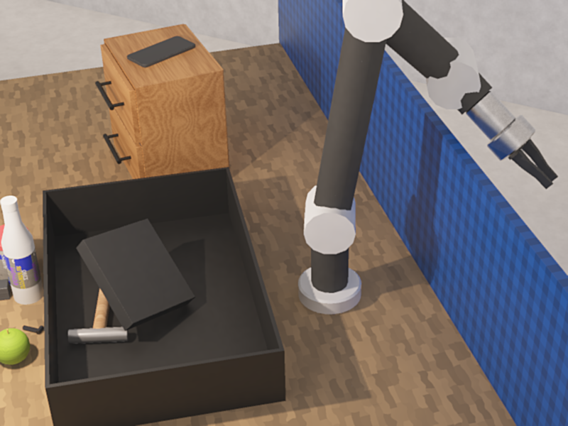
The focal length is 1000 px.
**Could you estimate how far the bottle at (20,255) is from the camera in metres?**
Estimated at 1.93 m.

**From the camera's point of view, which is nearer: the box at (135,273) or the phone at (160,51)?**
The nearer one is the box.

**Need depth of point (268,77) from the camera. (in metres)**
2.78 m, roughly.

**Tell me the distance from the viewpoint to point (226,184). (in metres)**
Around 2.19 m.

